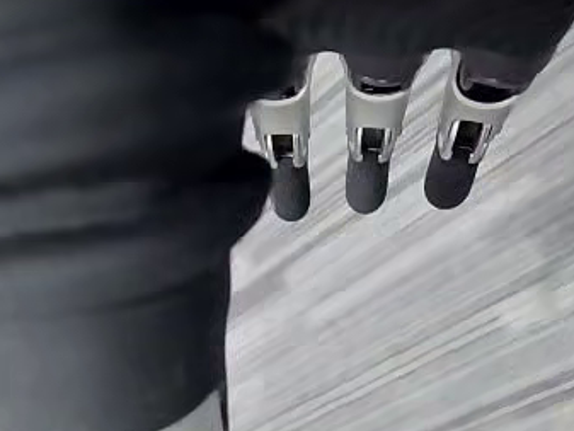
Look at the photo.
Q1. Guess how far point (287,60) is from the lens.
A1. roughly 0.070 metres

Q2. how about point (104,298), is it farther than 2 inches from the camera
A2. yes

